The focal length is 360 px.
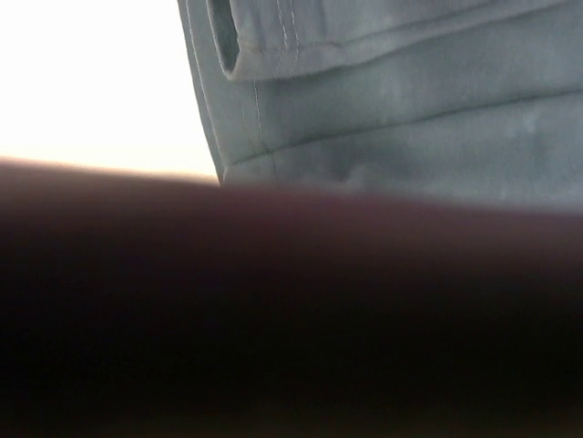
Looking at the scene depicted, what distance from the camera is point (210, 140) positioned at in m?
0.160

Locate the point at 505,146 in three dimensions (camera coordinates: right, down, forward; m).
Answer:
(0.093, -0.030, 0.152)

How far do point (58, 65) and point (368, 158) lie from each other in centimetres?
13.6

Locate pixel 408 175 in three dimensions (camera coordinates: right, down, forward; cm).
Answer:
(5.5, -1.9, 16.3)

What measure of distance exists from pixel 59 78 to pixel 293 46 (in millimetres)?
99

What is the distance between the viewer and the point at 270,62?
0.138 m

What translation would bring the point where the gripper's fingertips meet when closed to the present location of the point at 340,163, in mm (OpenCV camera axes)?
(23, -45, 14)

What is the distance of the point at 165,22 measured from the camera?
134 millimetres

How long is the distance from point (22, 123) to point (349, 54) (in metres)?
0.147

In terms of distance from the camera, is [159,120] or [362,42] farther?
[159,120]

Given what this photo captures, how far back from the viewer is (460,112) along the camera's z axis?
0.484 feet

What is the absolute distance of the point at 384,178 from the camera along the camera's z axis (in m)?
0.165

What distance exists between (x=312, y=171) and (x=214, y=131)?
1.85 inches

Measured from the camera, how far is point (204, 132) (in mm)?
158

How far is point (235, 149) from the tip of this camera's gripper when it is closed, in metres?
0.058

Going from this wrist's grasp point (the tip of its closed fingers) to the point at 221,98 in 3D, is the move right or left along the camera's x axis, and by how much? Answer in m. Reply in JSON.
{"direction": "left", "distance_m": 0.028}

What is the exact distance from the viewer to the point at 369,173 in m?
0.164

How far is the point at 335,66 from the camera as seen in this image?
13.9 centimetres

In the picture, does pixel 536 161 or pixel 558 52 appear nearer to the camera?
pixel 558 52

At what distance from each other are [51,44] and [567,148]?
0.215 metres

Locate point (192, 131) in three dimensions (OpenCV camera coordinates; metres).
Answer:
(-0.042, -0.038, 0.158)

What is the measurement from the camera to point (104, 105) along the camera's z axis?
0.154m

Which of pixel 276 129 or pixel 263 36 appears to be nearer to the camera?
pixel 263 36
